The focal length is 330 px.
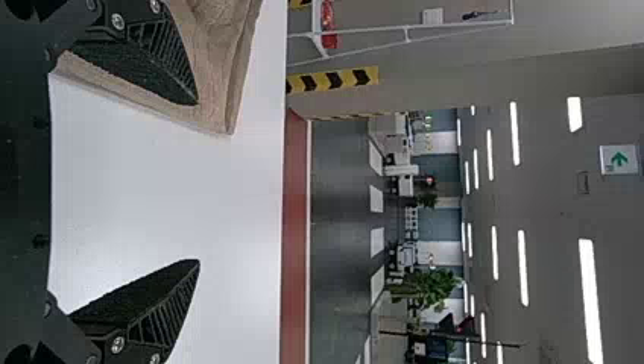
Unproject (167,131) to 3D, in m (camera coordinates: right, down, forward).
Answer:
(-0.184, -0.057, 0.379)

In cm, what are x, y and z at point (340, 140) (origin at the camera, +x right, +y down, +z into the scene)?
(19.2, -55.4, 453.2)

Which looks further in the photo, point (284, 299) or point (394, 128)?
point (394, 128)

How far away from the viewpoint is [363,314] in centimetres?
565.0

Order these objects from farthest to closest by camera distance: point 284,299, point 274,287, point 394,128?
point 394,128, point 284,299, point 274,287

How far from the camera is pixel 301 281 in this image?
9.837 feet

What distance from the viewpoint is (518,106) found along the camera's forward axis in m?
5.783

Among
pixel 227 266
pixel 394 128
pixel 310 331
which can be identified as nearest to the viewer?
pixel 227 266

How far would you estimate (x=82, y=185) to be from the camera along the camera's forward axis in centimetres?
28.4

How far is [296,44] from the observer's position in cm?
235.2

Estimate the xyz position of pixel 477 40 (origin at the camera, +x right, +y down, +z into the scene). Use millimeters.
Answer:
(926, -865, 2012)

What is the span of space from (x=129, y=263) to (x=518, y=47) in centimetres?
226.7

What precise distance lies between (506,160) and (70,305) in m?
7.483

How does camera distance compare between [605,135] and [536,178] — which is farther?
[536,178]

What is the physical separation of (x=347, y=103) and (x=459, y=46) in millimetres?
936

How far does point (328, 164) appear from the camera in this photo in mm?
3955

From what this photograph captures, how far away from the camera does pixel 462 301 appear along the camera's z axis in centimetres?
1185.2

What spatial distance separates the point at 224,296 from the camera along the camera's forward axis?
0.472 meters

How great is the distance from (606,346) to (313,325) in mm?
2754

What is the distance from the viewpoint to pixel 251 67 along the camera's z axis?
566mm

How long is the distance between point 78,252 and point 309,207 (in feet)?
9.733

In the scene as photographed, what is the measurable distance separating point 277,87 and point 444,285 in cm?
913.4

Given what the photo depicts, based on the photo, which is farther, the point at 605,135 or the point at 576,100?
the point at 576,100
